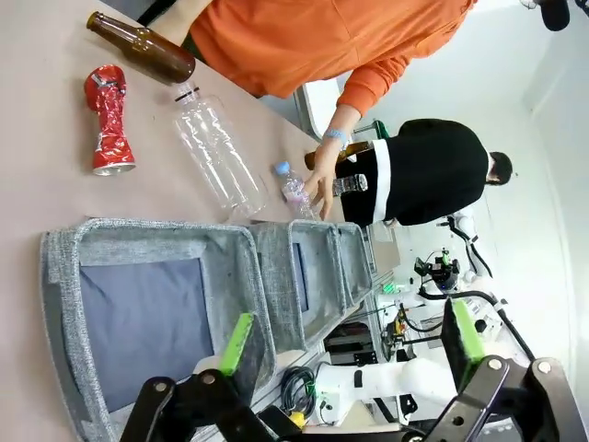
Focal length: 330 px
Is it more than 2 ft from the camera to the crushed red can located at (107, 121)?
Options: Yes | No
No
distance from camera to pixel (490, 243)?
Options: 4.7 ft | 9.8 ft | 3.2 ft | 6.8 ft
9.8 ft
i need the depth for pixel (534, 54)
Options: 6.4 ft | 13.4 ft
6.4 ft
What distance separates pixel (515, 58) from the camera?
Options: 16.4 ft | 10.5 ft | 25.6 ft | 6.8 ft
6.8 ft
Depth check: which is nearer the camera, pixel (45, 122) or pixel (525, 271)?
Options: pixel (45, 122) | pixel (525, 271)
pixel (45, 122)
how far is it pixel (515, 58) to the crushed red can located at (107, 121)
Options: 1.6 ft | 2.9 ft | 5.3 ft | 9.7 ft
9.7 ft
